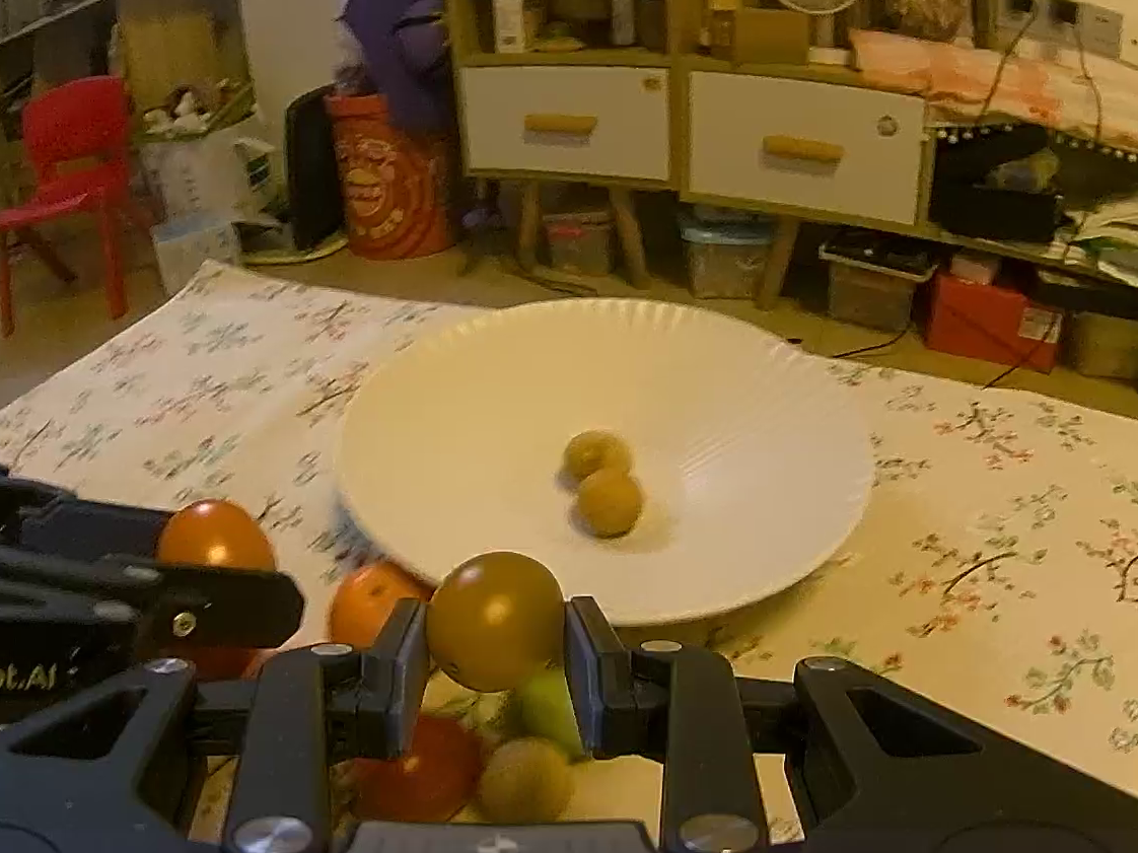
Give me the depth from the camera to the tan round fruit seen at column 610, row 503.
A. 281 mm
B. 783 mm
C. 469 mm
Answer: A
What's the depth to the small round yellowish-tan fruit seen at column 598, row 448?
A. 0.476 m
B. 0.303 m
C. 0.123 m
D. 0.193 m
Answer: B
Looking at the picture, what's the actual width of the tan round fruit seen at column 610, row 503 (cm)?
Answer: 2.6 cm.
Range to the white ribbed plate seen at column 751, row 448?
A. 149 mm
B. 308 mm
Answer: B
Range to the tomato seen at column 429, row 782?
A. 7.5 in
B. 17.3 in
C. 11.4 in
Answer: A
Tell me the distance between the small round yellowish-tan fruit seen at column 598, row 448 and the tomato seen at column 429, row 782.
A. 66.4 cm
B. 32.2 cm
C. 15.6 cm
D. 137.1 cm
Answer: C
